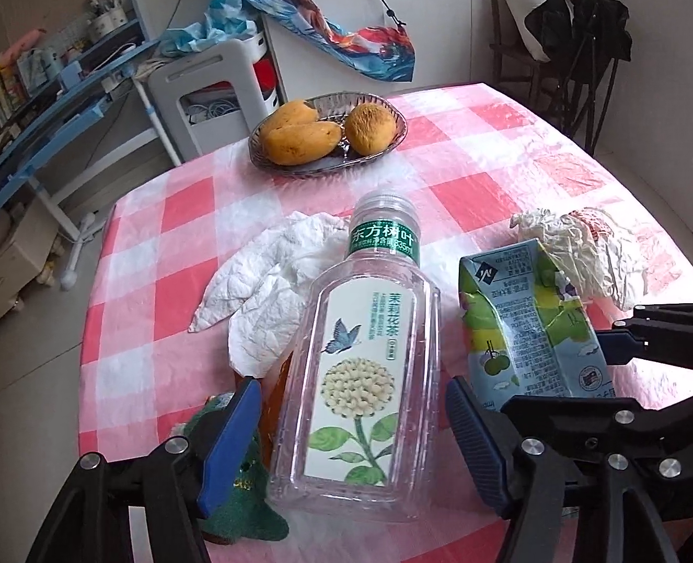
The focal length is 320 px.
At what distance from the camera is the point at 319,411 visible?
0.322 feet

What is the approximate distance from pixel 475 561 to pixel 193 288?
23.7cm

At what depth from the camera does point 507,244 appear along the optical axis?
197 mm

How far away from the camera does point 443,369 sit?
15.6 cm

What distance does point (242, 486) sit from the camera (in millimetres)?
103

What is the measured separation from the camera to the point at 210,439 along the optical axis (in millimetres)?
75

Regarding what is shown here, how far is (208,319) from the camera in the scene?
0.630 feet

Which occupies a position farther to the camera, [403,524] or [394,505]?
[403,524]

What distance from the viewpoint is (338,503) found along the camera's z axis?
8.0 centimetres

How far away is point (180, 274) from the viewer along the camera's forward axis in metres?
0.221

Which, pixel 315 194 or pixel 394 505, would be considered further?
pixel 315 194

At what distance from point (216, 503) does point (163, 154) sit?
143.0 centimetres

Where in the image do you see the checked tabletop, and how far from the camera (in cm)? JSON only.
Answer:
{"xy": [484, 194], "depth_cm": 22.6}

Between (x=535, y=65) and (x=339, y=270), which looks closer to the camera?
(x=339, y=270)

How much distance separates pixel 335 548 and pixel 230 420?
8.8 centimetres

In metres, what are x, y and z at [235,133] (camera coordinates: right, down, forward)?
(-0.376, -0.507, 0.967)

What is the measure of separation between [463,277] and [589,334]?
6.6 centimetres

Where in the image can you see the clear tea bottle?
(364, 377)

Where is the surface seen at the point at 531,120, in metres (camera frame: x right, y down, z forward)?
(0.205, -0.184, 0.285)
